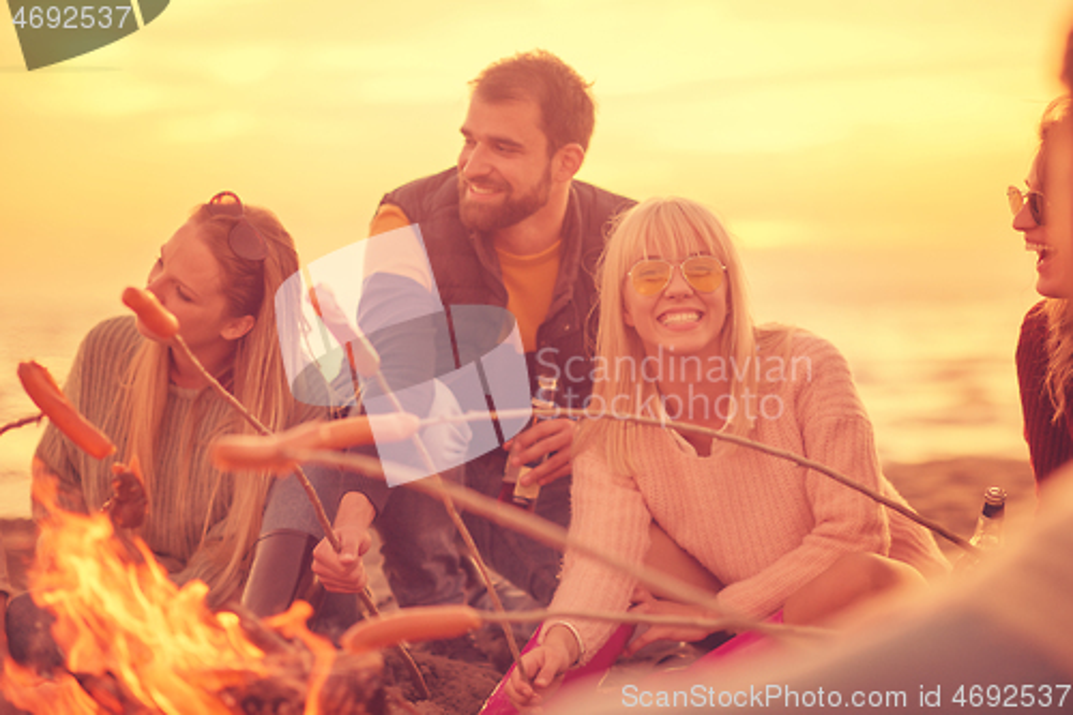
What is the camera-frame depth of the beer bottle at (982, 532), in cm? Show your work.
Opposite edges: (998, 487), (967, 567)
Actual span parallel to the image plane ≈ 20.2 cm
Apparent span = √((998 - 967)² + (567 - 487)²) = 86 px
Focal length ≈ 910 px
Depth = focal length · actual span / apparent span = 910 · 20.2 / 86 = 213.7 cm
